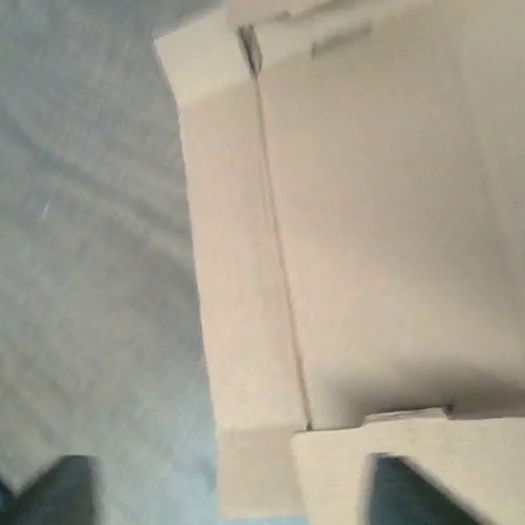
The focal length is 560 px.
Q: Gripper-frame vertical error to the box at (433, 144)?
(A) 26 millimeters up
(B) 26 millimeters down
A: A
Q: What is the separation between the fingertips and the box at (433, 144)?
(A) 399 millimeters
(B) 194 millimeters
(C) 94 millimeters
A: B
